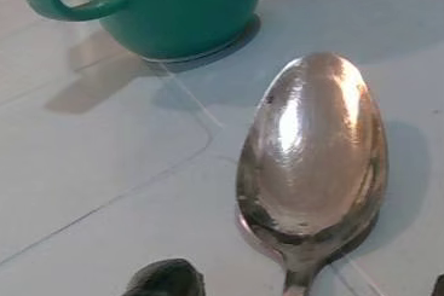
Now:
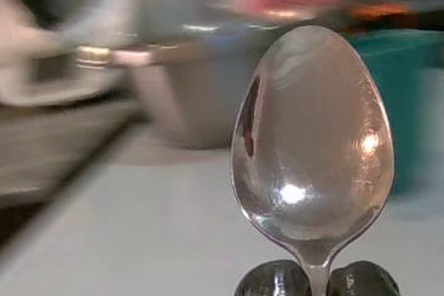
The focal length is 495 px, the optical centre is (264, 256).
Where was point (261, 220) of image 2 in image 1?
moved
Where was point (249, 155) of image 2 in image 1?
moved
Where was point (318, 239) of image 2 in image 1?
moved
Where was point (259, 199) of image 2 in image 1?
moved
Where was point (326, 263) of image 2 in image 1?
moved
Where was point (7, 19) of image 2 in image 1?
out of view
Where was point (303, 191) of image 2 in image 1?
moved
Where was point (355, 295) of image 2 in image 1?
on the gripper
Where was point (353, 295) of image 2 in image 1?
on the gripper
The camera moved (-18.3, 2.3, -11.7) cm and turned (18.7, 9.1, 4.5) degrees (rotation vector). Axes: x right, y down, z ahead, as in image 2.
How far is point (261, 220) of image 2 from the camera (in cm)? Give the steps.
In image 1: it moved, so can't triangulate
Estimated depth ≈ 12.0 cm
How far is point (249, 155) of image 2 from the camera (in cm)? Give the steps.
In image 1: it moved, so can't triangulate
Estimated depth ≈ 12.3 cm
